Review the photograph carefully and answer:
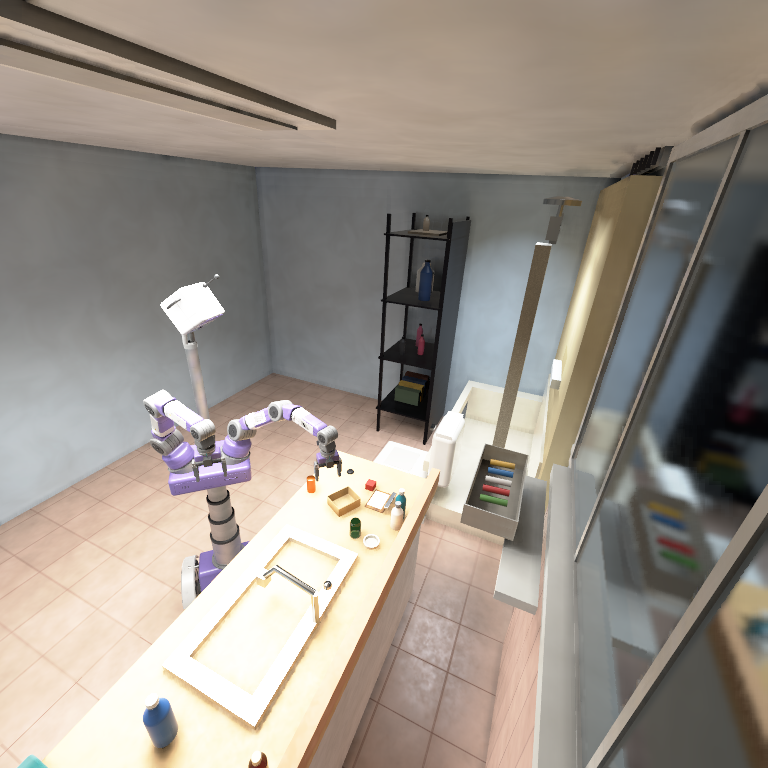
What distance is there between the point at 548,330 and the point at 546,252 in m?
1.974

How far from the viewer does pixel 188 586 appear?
7.202 feet

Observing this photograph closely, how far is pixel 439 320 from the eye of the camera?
138.36 inches

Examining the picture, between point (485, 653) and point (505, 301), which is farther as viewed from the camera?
point (505, 301)

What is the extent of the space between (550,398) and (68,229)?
13.297 feet

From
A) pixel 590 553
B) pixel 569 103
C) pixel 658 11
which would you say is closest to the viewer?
pixel 658 11

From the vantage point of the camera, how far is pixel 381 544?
1830 mm

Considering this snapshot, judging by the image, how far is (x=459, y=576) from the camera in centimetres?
270.9

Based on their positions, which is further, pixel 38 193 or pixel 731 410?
pixel 38 193

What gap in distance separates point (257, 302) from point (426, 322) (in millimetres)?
2272

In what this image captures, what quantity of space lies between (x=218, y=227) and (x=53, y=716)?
13.319ft

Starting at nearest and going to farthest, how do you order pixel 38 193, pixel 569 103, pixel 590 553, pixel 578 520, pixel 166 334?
1. pixel 569 103
2. pixel 590 553
3. pixel 578 520
4. pixel 38 193
5. pixel 166 334

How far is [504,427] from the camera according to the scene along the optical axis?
2.516 m

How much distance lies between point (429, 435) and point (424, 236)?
2048 mm

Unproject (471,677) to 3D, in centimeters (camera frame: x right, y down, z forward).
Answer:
(49.5, 165.9, 213.7)

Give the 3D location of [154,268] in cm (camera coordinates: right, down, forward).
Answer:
(-217.1, -109.2, 357.5)

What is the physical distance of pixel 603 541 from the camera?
1.009 m

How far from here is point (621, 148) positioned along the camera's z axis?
1654 millimetres

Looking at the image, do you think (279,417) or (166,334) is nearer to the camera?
(279,417)

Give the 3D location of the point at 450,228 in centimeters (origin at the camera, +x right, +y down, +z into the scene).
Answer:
(55.7, -130.1, 316.3)

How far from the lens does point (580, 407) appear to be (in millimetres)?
2166

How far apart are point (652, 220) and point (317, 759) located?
2261mm

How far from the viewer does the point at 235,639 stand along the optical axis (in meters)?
1.411
